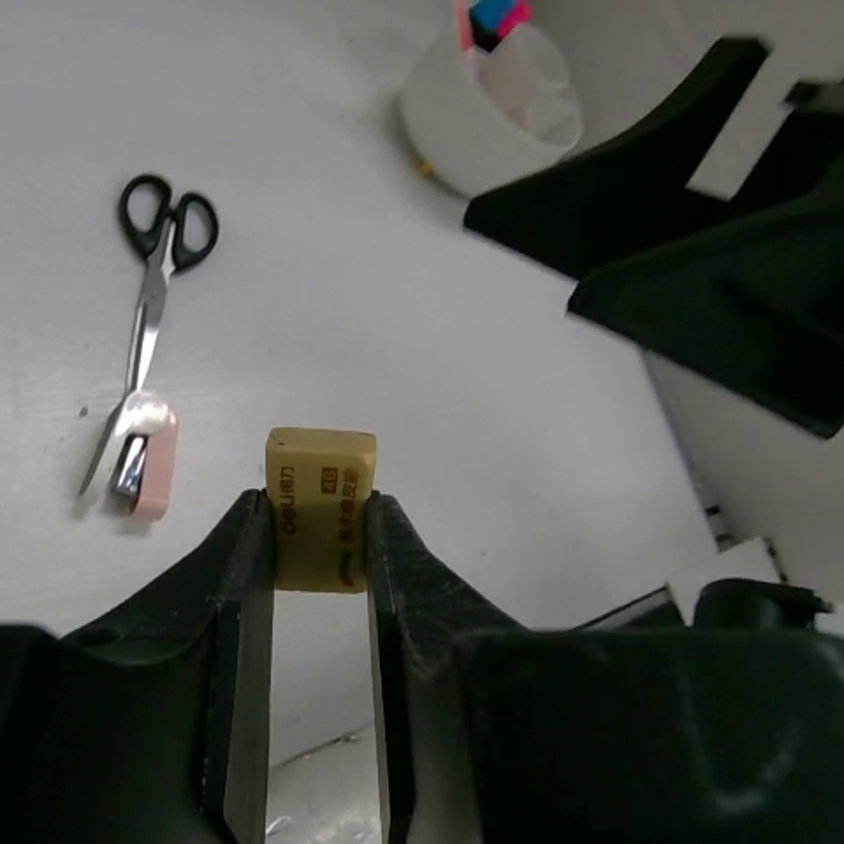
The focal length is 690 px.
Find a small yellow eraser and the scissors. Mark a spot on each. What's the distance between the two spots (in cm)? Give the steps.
Small yellow eraser: at (320, 470), depth ≈ 13.7 cm
Scissors: at (160, 245), depth ≈ 42.7 cm
Difference across the image ≈ 16.8 cm
Depth difference = 42.7 - 13.7 = 29.0 cm
Total distance = sqrt(difference across the image^2 + depth difference^2) = sqrt(16.8^2 + 29.0^2) = 33.5 cm
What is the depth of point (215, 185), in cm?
47.5
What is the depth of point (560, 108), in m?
0.61
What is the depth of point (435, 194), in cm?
61.2
